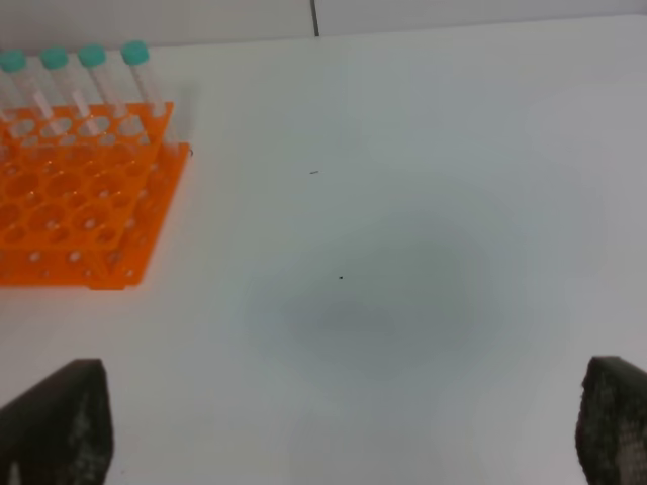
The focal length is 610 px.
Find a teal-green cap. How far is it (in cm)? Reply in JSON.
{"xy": [133, 51], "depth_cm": 49.1}
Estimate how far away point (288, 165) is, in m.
0.563
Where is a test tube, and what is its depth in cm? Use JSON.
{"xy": [55, 60], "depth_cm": 50.6}
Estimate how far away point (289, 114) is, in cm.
61.4
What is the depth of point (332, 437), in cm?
38.7
